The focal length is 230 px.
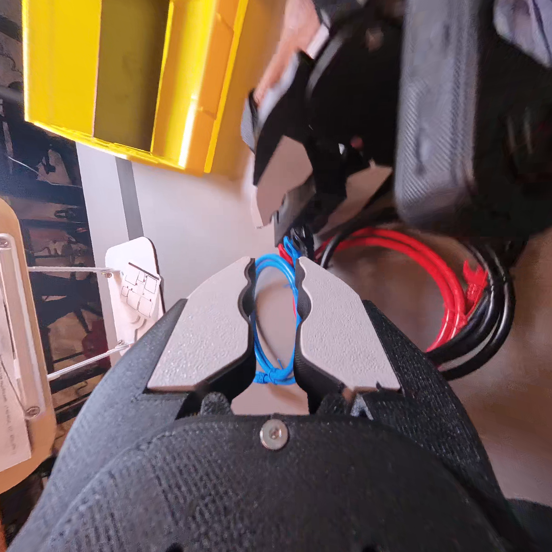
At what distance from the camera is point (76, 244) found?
5.529 feet

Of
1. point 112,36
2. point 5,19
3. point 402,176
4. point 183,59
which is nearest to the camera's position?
point 402,176

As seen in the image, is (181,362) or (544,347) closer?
(181,362)

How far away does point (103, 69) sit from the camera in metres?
0.272

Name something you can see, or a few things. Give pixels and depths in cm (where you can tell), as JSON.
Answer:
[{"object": "yellow bin", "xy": [119, 74], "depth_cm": 28.6}, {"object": "tied blue cord coil", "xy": [274, 373]}, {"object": "white marker plate", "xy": [134, 286], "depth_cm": 40.1}]

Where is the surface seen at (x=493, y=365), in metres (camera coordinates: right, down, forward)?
(0.161, 0.067, 0.172)

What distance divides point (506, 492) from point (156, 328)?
0.276 metres

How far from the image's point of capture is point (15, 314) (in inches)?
10.25

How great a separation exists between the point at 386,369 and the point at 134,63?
0.429 metres

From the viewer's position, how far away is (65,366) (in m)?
2.303

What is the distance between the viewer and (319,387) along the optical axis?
0.070 m

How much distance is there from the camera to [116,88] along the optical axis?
28.8cm

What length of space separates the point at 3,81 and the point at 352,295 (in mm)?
2644

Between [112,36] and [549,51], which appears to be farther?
[112,36]

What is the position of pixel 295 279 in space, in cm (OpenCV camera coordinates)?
(1.0, 0.2, 12.0)

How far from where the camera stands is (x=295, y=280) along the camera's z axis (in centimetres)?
12.4

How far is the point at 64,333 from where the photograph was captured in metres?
2.438

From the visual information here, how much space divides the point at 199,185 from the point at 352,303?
288mm
